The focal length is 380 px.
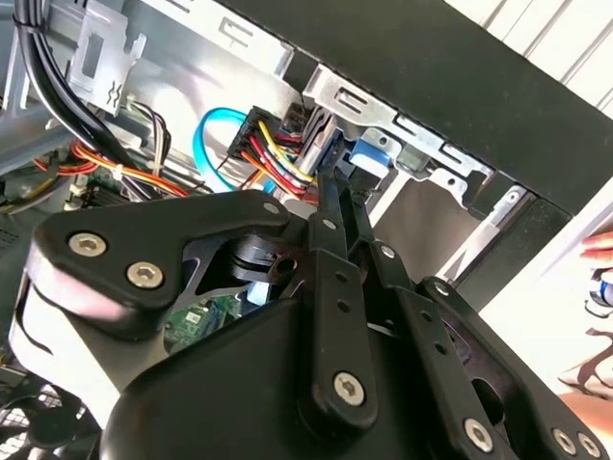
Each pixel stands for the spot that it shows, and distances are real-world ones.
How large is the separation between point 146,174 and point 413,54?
17.1 centimetres

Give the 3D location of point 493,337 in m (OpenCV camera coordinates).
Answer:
(0.052, 0.030, 0.105)

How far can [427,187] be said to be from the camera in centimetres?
27.3

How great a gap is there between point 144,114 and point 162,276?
0.24m

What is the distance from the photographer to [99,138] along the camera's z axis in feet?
0.73

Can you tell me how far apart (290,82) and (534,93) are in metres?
0.09

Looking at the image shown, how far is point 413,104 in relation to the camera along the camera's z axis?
13.7 centimetres

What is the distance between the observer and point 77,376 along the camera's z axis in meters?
0.07

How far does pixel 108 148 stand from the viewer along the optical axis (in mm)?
227

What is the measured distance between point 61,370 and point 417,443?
0.07 meters

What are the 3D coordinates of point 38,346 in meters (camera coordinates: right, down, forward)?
(-0.055, 0.024, 0.077)

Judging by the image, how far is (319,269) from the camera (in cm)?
9.3

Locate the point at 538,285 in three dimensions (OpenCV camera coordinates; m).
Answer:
(0.236, 0.057, 0.387)

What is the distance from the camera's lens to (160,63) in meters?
0.29

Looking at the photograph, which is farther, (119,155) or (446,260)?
(119,155)

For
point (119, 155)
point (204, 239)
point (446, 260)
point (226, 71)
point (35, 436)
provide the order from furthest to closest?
point (35, 436) > point (226, 71) > point (119, 155) > point (446, 260) > point (204, 239)

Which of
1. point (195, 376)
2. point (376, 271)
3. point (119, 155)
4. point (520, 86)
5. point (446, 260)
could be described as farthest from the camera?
point (119, 155)

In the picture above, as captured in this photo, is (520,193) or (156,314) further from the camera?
(520,193)

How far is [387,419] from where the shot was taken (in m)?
0.07

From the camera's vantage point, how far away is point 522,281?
1.261 feet

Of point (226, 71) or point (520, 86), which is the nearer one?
point (520, 86)

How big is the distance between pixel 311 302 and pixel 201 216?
0.113 ft

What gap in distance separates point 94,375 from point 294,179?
130mm
